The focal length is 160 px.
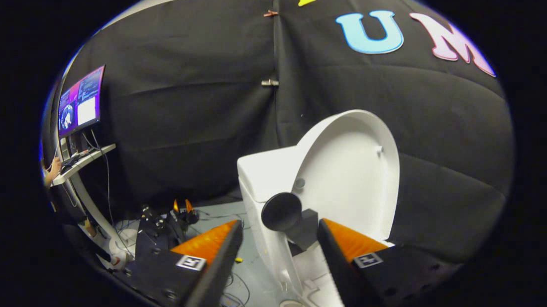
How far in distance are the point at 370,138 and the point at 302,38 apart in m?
0.967

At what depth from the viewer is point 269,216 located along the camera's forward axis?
14.2 cm

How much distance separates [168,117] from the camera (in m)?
0.816

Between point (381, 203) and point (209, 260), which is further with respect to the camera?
point (381, 203)

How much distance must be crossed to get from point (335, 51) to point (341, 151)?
0.736 meters

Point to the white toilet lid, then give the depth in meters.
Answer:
(351, 174), 0.277 meters

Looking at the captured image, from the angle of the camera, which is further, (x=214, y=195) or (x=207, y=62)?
(x=214, y=195)

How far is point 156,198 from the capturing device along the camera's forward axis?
91.5 centimetres

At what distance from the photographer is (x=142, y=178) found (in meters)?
0.837

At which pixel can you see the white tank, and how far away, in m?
[267,167], 0.243 m

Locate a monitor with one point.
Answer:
[80, 101]

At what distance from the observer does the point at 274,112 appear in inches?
42.20

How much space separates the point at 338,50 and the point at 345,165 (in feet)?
2.436

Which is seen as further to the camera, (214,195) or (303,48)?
(214,195)

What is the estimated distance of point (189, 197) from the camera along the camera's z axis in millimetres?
1022

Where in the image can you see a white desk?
(82, 162)

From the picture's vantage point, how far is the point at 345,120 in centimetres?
24.1

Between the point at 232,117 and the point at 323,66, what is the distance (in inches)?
25.08

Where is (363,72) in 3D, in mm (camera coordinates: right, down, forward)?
(387, -411, 553)

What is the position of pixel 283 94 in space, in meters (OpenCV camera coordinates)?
(0.062, -0.445, 1.007)

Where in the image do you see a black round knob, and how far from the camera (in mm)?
(281, 211), 149 mm

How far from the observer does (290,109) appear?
102.7 cm
